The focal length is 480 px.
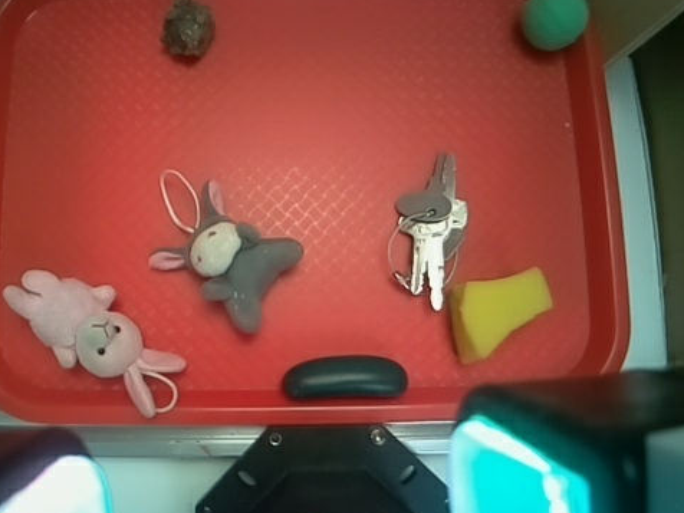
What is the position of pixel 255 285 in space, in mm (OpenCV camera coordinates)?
(-48, 16, 263)

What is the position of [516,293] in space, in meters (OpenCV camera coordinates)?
(0.103, 0.022, 0.290)

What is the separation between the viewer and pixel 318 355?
0.927ft

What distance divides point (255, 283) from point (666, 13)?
0.276 metres

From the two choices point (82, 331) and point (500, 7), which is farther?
point (500, 7)

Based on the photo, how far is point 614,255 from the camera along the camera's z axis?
29.9 centimetres

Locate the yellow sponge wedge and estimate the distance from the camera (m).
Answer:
(500, 313), 0.286 m

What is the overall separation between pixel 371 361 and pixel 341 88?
173 mm

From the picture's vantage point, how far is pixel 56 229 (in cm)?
27.3

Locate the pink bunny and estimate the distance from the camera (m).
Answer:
(85, 335), 0.237 m

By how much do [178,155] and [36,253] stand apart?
0.351ft

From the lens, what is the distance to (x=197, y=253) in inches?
10.14

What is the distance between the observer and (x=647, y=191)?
33.3 cm

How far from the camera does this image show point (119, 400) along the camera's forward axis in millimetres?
251

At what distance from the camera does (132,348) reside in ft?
0.822

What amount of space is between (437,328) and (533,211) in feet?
0.318

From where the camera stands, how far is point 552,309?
30.2 centimetres
